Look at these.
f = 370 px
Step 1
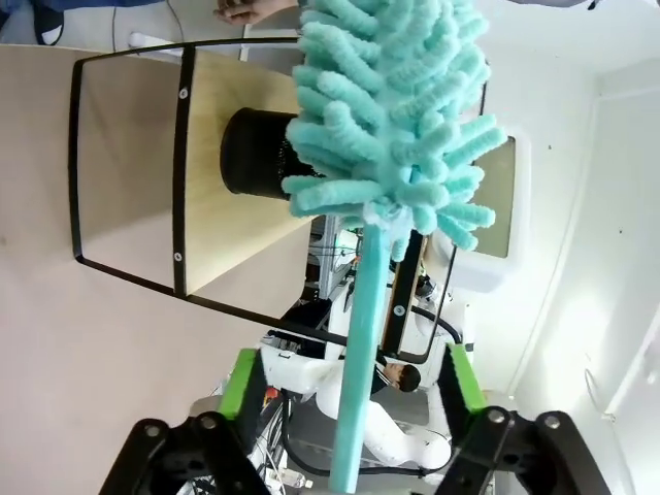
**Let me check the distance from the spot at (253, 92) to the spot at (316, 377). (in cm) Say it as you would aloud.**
eighty-five centimetres

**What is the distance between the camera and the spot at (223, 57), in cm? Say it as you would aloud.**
twenty-six centimetres

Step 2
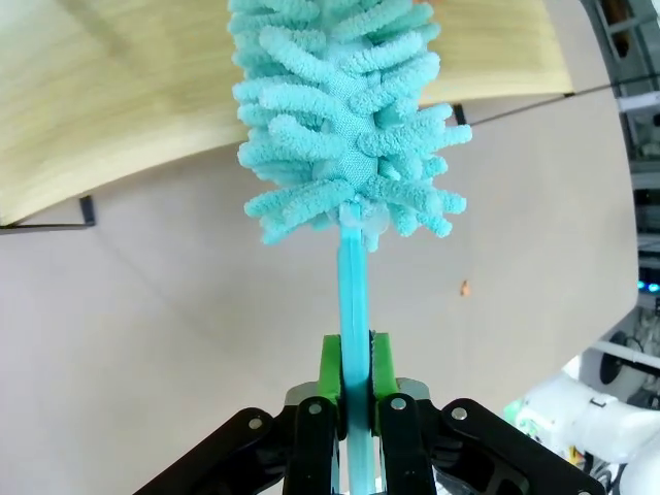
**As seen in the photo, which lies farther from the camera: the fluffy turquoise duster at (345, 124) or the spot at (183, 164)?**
the spot at (183, 164)

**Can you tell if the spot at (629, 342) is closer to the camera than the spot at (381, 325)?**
no

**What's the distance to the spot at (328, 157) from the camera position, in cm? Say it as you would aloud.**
ten centimetres

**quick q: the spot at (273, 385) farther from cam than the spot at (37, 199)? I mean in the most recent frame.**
yes

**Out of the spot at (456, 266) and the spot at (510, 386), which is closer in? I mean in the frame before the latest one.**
the spot at (456, 266)

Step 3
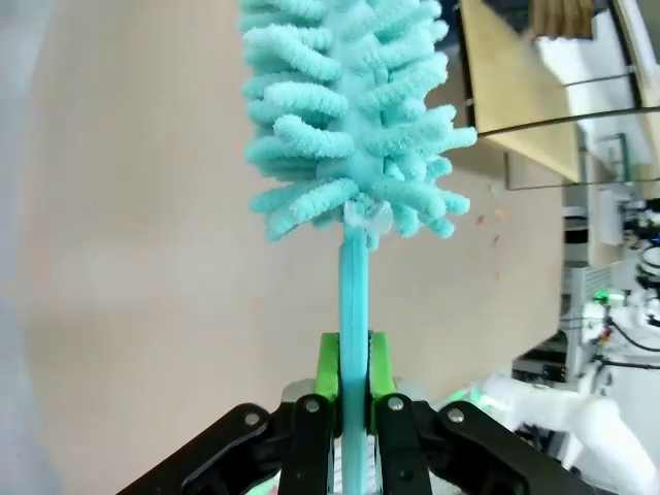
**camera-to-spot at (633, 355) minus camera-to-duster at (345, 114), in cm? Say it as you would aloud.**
one hundred eighty-four centimetres

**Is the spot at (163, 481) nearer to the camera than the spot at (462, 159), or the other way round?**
the spot at (163, 481)

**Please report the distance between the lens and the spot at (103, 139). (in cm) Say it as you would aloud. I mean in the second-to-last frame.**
fifteen centimetres

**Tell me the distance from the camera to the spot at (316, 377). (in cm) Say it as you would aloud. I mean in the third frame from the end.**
one hundred one centimetres

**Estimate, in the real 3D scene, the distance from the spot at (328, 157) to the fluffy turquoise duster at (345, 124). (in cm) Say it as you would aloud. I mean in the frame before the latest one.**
one centimetre

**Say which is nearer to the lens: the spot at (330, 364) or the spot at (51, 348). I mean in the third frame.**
the spot at (330, 364)

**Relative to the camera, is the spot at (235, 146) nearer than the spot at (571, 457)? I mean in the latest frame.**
yes

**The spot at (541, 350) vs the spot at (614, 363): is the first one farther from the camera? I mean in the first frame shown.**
yes

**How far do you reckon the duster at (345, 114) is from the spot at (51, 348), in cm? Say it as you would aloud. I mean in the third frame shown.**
thirty-three centimetres

